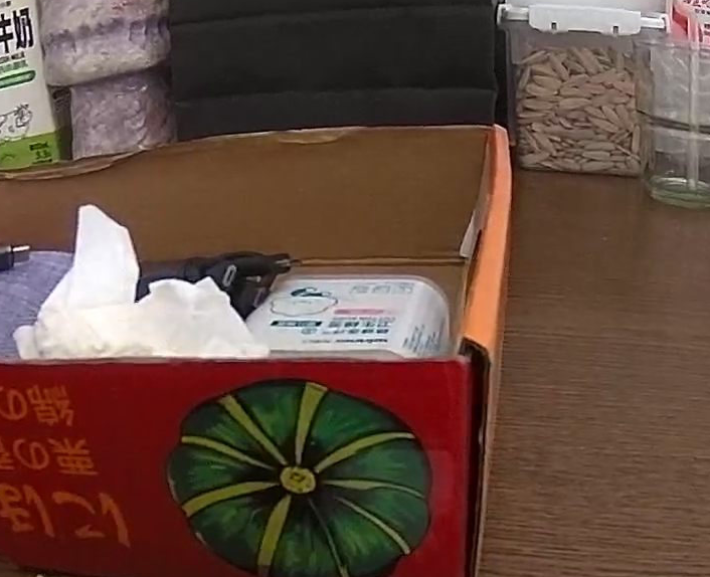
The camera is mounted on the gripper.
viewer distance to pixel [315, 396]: 5.7in
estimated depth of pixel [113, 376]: 5.9in
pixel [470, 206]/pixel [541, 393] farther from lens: pixel [470, 206]
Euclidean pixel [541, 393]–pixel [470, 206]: 4.9in
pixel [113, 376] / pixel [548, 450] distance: 5.5in
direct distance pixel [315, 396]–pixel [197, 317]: 2.2in
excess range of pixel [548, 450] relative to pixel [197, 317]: 1.5in
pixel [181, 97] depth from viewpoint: 23.2in
